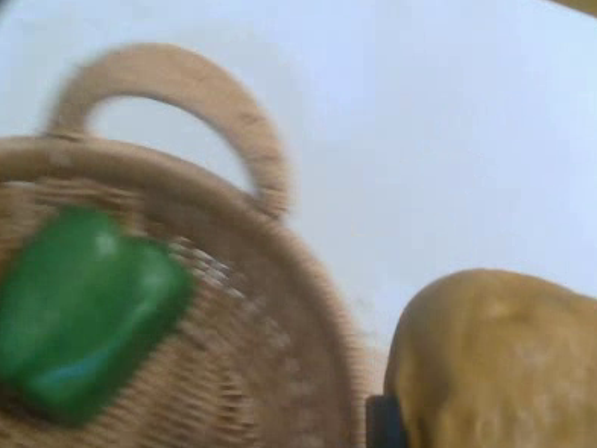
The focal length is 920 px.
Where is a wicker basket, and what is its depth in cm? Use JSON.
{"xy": [245, 375], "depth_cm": 42.2}
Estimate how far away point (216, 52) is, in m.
0.497
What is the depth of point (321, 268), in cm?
37.6
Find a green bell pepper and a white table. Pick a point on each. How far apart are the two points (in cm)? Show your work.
Green bell pepper: at (78, 313), depth ≈ 36.6 cm
White table: at (503, 119), depth ≈ 49.7 cm
Gap in the image plane ≈ 21.6 cm
Depth gap = 49.7 - 36.6 = 13.1 cm
Straight-line distance = √(gap in the image plane² + depth gap²) = √(21.6² + 13.1²) = 25.3 cm
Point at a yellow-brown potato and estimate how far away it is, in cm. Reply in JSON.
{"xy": [523, 416], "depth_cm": 16.4}
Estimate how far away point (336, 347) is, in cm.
36.8
